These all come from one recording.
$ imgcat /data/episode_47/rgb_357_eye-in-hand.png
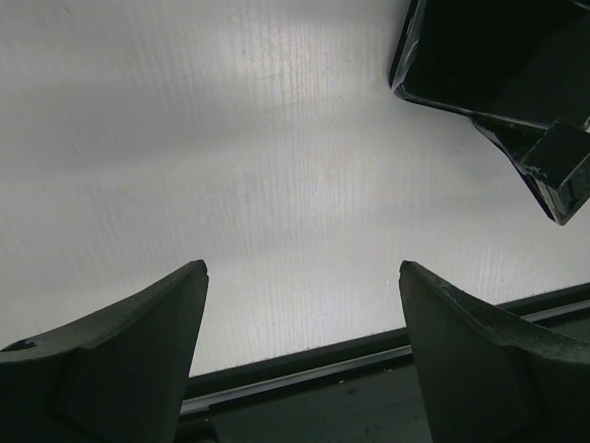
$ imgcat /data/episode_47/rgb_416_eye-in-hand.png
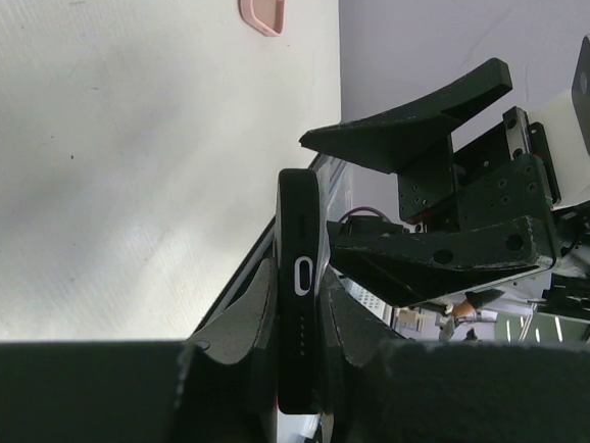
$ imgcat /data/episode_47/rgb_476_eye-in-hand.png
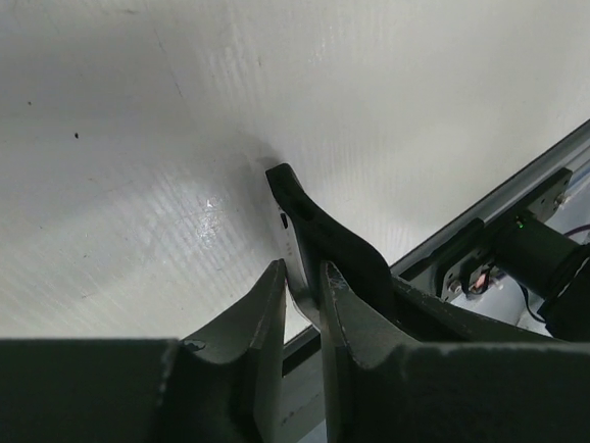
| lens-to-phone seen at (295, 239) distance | 158 mm |
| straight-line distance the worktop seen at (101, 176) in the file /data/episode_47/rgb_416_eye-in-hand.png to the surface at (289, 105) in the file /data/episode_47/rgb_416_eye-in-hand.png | 304 mm |
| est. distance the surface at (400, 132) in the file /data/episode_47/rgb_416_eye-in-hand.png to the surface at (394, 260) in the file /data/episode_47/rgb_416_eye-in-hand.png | 77 mm |
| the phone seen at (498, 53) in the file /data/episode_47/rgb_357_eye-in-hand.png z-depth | 223 mm |
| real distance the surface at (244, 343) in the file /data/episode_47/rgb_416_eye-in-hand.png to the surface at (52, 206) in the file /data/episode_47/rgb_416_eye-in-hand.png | 188 mm |
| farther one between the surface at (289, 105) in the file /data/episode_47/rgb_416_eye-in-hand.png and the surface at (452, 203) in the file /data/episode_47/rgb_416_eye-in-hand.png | The surface at (289, 105) in the file /data/episode_47/rgb_416_eye-in-hand.png |
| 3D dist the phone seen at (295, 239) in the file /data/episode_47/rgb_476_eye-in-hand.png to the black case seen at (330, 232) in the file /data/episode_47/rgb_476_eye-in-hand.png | 15 mm |
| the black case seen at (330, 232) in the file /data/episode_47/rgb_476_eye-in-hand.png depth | 152 mm |
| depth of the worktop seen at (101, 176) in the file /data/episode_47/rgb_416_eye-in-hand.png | 244 mm |
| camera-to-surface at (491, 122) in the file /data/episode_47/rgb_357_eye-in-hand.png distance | 240 mm |
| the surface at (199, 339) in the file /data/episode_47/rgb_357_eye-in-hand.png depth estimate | 265 mm |
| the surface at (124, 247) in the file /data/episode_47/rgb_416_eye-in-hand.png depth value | 271 mm |
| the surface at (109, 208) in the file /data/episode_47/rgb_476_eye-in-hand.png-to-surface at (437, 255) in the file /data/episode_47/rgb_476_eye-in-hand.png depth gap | 178 mm |
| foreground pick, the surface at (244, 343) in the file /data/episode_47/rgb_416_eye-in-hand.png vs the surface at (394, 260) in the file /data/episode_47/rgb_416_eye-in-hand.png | The surface at (244, 343) in the file /data/episode_47/rgb_416_eye-in-hand.png |
